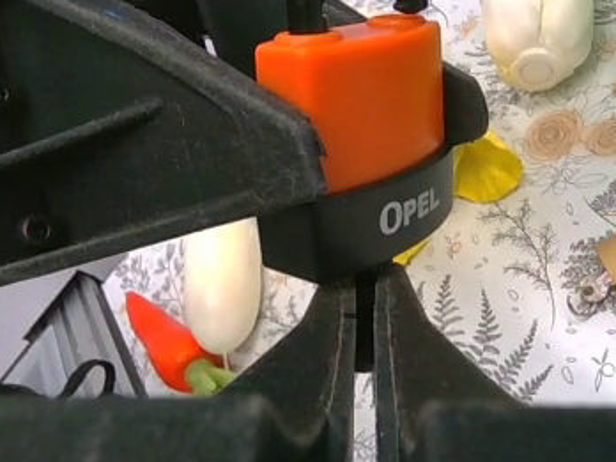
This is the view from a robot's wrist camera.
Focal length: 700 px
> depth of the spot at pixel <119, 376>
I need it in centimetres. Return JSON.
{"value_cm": 64.1}
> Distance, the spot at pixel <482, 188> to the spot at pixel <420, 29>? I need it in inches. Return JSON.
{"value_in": 12.8}
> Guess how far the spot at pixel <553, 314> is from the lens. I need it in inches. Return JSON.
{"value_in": 14.3}
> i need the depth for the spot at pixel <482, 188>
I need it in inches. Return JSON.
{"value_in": 17.2}
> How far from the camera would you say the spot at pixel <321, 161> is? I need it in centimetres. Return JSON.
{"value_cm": 11.5}
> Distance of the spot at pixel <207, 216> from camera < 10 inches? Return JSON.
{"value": true}
